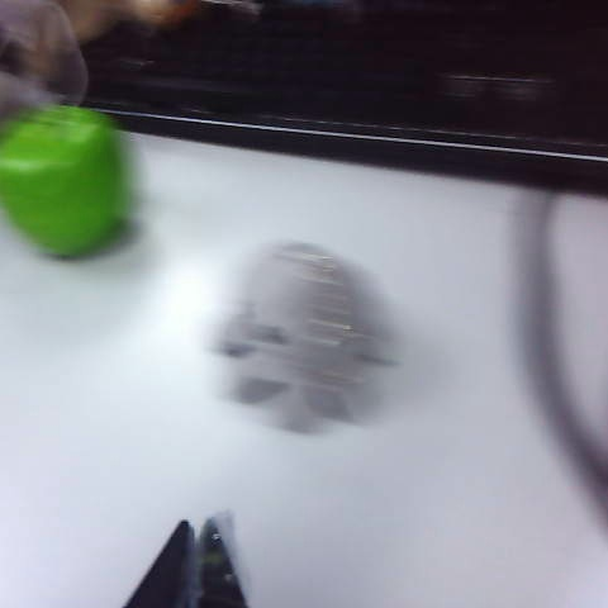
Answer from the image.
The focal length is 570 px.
### how much further forward from fingertips to the octopus seen at column 308, row 333
Report lengths in metres.
0.125 meters in the pointing direction.

### For alignment with the octopus seen at column 308, row 333, is a rightward move of the end effector required?
yes

